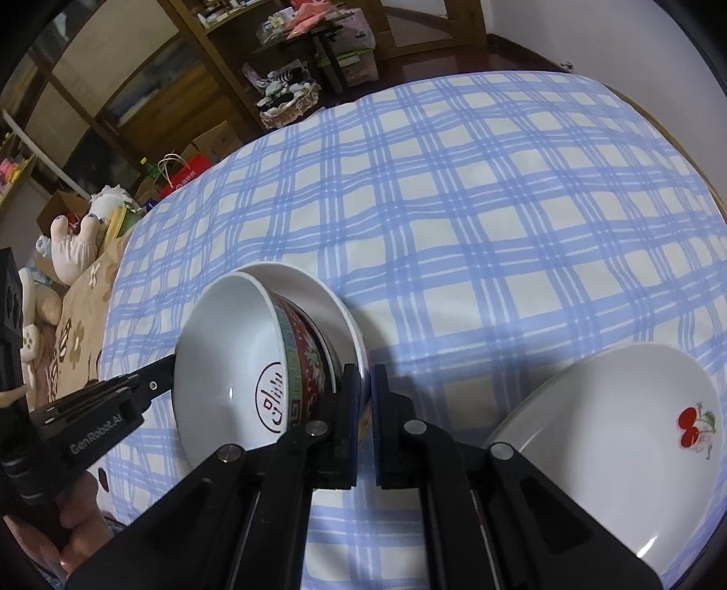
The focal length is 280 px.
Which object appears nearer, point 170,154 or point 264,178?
point 264,178

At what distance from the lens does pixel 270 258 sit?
0.22 meters

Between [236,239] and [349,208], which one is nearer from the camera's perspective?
[349,208]

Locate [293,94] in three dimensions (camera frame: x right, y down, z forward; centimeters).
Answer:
(-28.7, -86.1, 91.1)

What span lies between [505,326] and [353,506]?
0.463 feet

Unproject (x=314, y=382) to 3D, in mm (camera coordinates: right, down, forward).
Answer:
(-19, 33, 108)

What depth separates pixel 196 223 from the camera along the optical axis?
0.30m

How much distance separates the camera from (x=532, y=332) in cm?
13.5

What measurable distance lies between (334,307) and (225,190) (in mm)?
258

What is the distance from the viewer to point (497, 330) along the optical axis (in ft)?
0.47

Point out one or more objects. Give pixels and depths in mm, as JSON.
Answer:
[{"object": "tablecloth", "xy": [455, 204], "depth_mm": 191}, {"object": "plate", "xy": [318, 300], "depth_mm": 147}]

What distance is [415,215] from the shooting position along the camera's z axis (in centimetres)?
19.5

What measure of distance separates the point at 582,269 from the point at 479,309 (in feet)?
0.26

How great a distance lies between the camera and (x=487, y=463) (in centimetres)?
6.2

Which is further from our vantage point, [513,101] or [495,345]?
[513,101]

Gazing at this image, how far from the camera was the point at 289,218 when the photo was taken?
0.24 meters

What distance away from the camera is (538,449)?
0.339ft

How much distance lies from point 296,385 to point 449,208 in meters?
0.16
